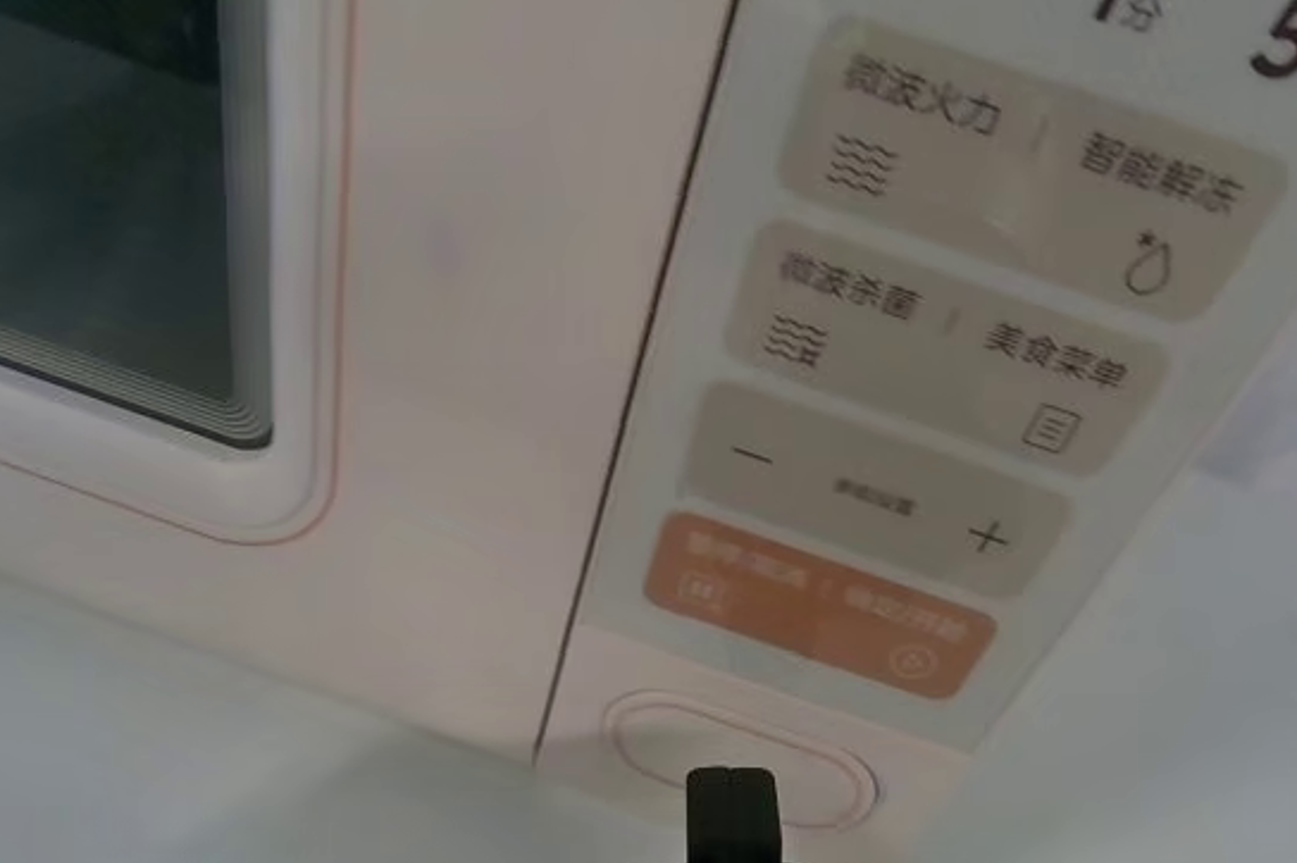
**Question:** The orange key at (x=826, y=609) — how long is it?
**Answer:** Approximately 5.8 cm.

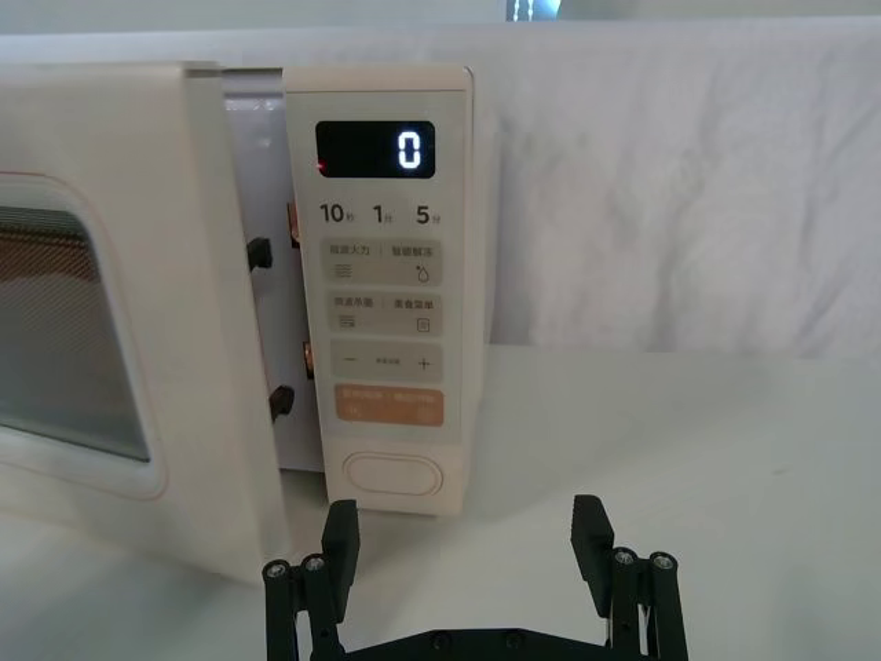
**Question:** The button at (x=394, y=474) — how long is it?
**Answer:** Approximately 5.8 cm.

